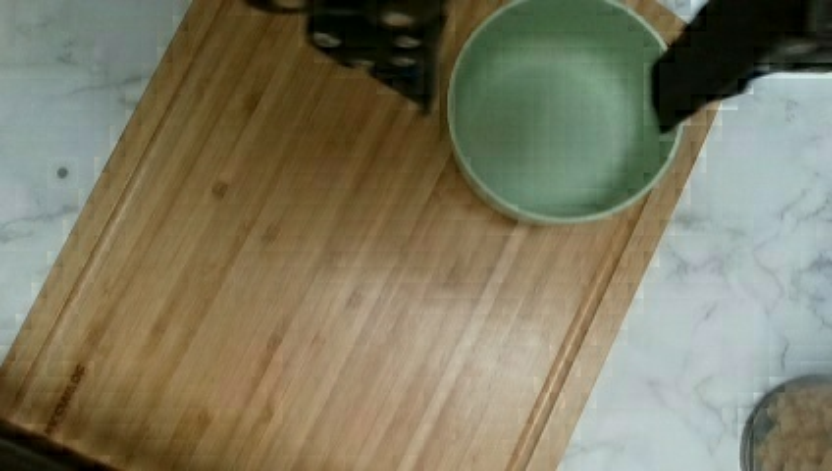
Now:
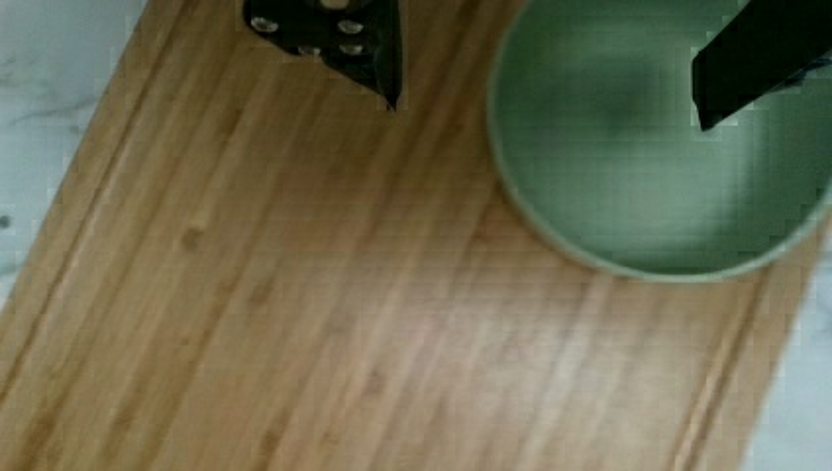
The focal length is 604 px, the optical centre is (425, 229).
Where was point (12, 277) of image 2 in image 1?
[74, 214]
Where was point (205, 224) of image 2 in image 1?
[230, 179]
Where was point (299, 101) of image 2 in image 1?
[304, 90]
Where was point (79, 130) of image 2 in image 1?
[126, 102]
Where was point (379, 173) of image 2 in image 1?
[362, 147]
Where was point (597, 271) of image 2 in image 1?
[517, 222]
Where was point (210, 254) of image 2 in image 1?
[233, 201]
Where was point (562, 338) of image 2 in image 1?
[489, 270]
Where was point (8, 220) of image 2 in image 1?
[66, 171]
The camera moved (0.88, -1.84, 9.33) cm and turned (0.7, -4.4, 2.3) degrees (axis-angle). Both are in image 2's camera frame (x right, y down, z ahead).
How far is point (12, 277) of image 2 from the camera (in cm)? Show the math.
Same point in image 1: (74, 214)
Lens distortion: small
Corrected for the turn = (74, 214) rotated by (-0.7, 4.4, -2.3) degrees = (133, 234)
Shift in x = 133 - 12 = 121 px
Pixels from centre = 133 - 425 = -292 px
Depth = (focal length * move right - pixels from centre * move ahead) / shift = (604 * 0.88 - (-292) * 9.33) / 121 = (531.52 - (-2724.36)) / 121 = 3255.88 / 121 = 26.9 cm
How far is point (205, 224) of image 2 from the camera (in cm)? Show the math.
Same point in image 1: (230, 179)
Lens distortion: small
Corrected for the turn = (230, 179) rotated by (-0.7, 4.4, -2.3) degrees = (279, 194)
Shift in x = 279 - 205 = 74 px
Pixels from centre = 279 - 425 = -146 px
Depth = (focal length * move right - pixels from centre * move ahead) / shift = (604 * 0.88 - (-146) * 9.33) / 74 = (531.52 - (-1362.18)) / 74 = 1893.7 / 74 = 25.6 cm
